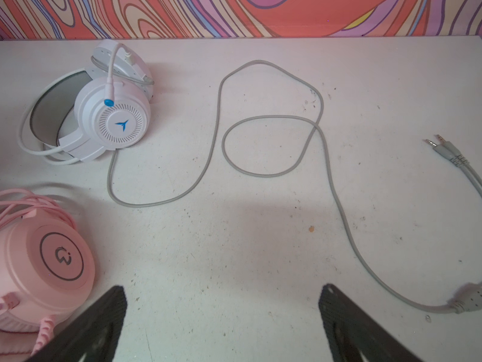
Q1. Which horizontal direction in the frame should the gripper slide to get away from the white headphones located at (106,100)?
A1. right

Q2. How do I get the pink headphones located at (26,268) to the location of the white headphones located at (106,100)? Answer in camera directions: left/right, up/down, forward/back. A rough figure will do.
A2. 39 mm right, 165 mm up, 60 mm forward

